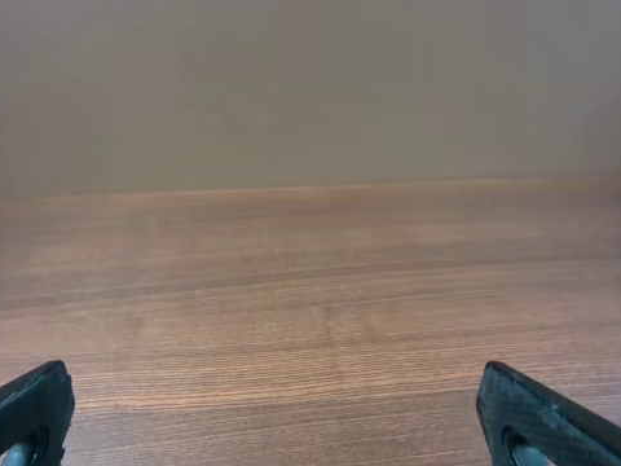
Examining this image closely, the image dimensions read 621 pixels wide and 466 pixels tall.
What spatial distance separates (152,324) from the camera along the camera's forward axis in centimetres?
35.3

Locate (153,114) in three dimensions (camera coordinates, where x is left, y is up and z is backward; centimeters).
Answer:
(20.5, 15.4, -53.2)

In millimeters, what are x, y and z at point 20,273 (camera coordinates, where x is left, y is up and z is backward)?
(296, -41, -404)

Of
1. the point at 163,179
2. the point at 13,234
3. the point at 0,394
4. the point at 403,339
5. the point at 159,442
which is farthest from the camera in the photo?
the point at 163,179

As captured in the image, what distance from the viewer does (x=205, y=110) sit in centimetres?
54.2

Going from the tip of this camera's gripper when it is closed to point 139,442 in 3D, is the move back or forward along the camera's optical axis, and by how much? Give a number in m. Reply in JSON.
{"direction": "forward", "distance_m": 0.165}

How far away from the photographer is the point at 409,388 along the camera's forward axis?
31.2 cm

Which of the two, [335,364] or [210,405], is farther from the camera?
[335,364]

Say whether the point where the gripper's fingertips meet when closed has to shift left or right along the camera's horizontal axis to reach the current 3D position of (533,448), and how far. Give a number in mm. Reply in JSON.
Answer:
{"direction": "right", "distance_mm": 51}

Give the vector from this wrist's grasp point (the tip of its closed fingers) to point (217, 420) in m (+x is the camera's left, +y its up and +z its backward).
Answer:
(0.055, -0.092, -0.183)

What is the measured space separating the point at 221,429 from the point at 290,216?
304 millimetres

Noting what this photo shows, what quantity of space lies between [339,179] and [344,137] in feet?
0.210

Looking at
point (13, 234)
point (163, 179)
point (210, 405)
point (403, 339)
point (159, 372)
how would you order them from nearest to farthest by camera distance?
point (210, 405), point (159, 372), point (403, 339), point (13, 234), point (163, 179)

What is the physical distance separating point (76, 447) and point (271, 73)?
449mm

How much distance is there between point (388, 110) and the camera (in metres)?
0.585

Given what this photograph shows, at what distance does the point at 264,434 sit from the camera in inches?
10.71

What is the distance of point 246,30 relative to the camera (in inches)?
19.65

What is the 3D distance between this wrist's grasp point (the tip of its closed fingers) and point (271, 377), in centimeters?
23.1

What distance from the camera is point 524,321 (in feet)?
1.260

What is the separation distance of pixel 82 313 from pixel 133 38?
32.7 centimetres

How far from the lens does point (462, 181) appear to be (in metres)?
0.656

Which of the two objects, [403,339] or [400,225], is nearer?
[403,339]

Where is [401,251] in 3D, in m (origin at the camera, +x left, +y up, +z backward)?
(-0.100, -0.021, -0.476)

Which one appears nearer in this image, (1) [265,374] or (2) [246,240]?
(1) [265,374]

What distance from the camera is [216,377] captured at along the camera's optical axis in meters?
0.309

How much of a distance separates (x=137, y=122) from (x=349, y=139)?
28.8cm

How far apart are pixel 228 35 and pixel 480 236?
385 millimetres
